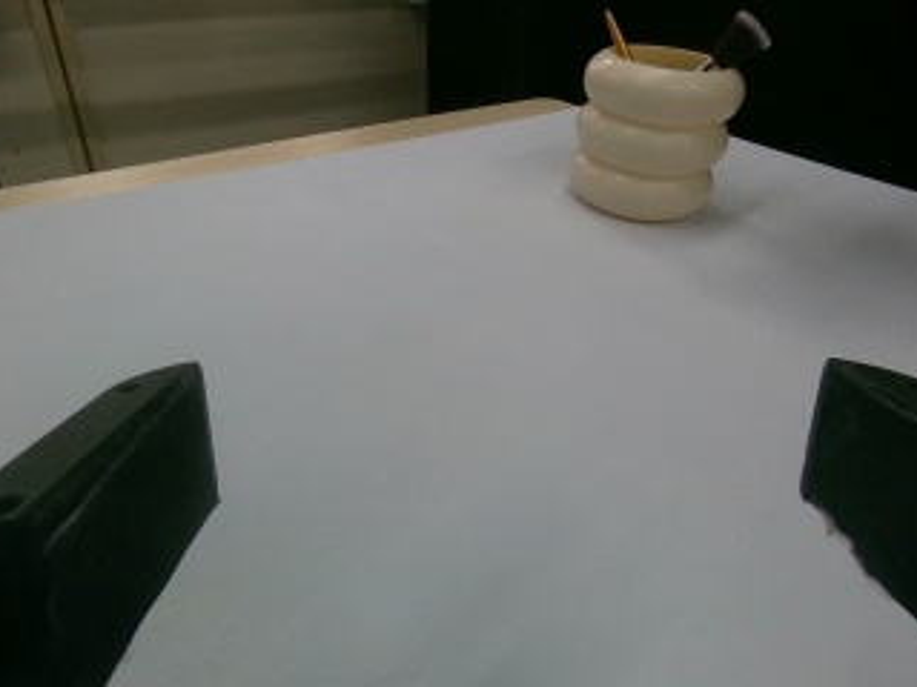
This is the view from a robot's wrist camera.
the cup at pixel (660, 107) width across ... 3.7 in
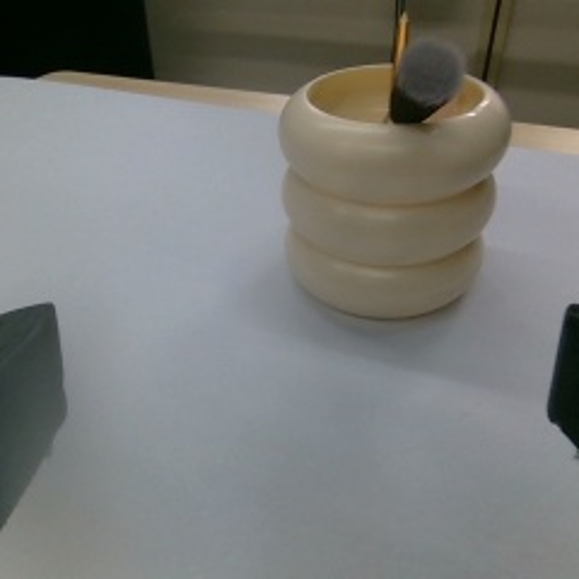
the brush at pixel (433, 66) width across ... 0.9 in
